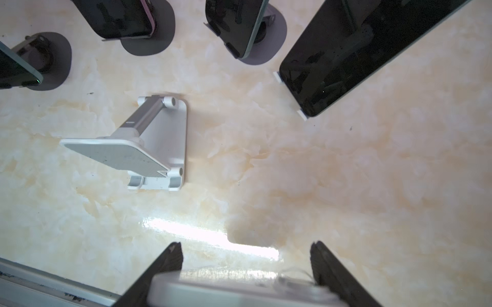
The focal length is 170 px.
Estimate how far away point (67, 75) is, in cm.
24.7
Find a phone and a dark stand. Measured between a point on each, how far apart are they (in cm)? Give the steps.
Phone: pixel (118, 19), depth ≈ 19.0 cm
Dark stand: pixel (141, 47), depth ≈ 24.3 cm
Difference across the image ≈ 0.8 cm
Depth difference = 24.3 − 19.0 = 5.3 cm
Distance = √(difference across the image² + depth difference²) = √(0.8² + 5.3²) = 5.4 cm
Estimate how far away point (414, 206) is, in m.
0.21
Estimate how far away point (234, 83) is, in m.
0.23
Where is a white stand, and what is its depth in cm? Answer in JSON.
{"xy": [144, 148], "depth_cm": 14.4}
